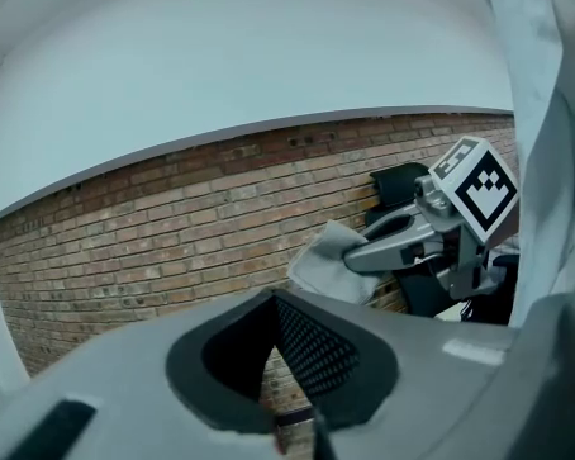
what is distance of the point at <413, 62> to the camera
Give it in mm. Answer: approximately 728 mm
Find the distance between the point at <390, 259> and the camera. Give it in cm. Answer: approximately 20.0 cm
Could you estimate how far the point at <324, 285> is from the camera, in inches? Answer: approximately 9.0 in
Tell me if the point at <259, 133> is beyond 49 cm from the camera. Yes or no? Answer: yes
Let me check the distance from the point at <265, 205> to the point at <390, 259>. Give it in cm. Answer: approximately 61.5 cm
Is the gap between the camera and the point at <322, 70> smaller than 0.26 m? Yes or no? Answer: no
